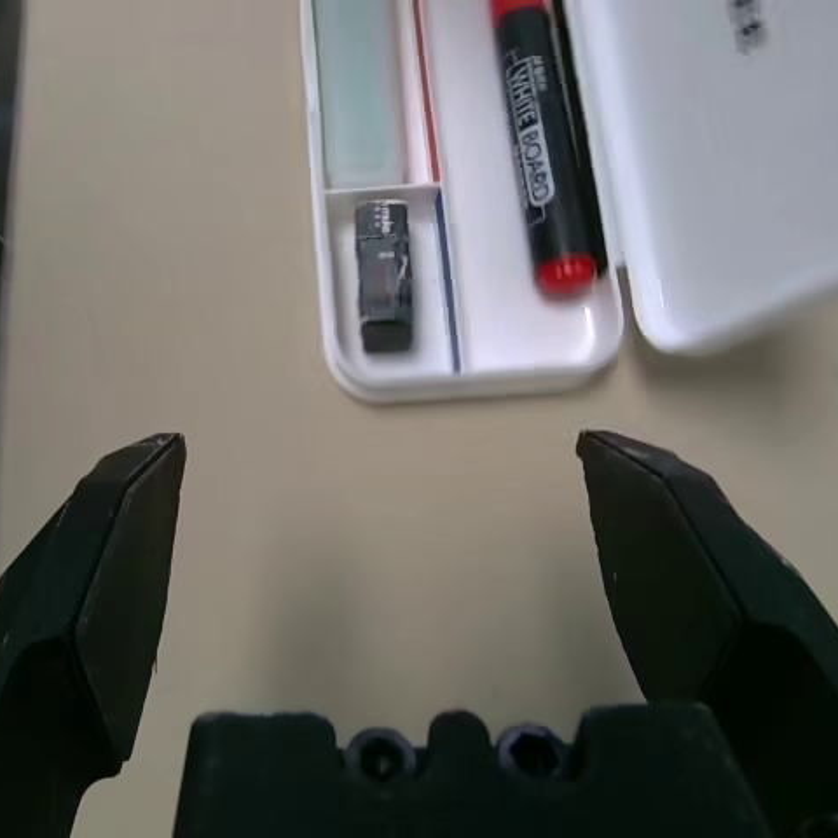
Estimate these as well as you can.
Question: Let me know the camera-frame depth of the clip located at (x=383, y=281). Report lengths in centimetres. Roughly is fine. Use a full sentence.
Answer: The z-distance from the camera to the clip located at (x=383, y=281) is 21 cm.

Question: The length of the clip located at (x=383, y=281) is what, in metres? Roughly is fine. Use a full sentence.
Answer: In real life, the clip located at (x=383, y=281) is about 0.05 m long.

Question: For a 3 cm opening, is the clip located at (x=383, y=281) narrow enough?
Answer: Yes

